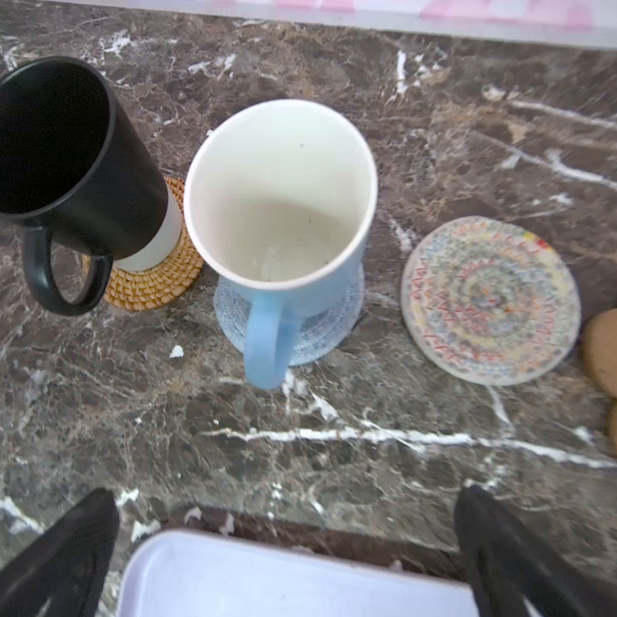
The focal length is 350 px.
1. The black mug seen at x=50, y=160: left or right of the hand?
Left, that's it.
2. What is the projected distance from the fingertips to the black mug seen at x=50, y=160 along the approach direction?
0.179 m ahead.
